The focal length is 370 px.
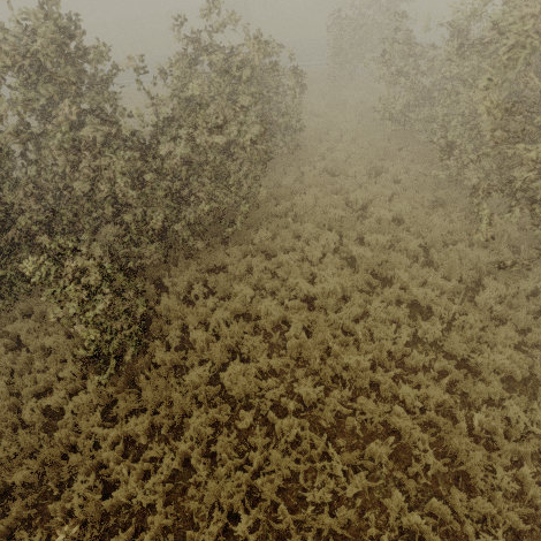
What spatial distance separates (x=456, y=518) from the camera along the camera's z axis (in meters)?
6.03

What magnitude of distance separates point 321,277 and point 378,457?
4.01 metres

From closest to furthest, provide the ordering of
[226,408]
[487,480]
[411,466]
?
[487,480], [411,466], [226,408]

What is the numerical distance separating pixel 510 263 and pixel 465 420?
3.22 m

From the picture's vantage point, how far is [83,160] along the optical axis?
7733 millimetres

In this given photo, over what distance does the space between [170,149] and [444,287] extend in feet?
24.4

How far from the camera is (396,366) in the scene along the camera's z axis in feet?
25.5

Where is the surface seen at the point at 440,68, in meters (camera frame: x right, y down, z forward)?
(5.44, -6.52, 11.45)

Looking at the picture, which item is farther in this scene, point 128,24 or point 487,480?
point 128,24

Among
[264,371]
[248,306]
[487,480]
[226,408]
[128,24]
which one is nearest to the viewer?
[487,480]

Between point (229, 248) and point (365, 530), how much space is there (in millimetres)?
7185

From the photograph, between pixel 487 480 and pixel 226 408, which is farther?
pixel 226 408

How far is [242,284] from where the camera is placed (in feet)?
29.1

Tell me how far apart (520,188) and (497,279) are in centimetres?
203

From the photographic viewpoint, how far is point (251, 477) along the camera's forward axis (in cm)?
667

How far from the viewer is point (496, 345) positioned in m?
7.67

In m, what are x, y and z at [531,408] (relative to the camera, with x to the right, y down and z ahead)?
(4.31, 2.23, 6.63)

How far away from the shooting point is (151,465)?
6.86 meters

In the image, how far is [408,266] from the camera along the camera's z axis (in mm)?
9548

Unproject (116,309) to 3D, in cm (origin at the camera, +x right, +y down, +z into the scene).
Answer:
(-315, 75, 751)

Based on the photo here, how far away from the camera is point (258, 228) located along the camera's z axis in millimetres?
11204

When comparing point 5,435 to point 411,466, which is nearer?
point 411,466

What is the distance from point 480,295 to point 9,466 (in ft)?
32.4
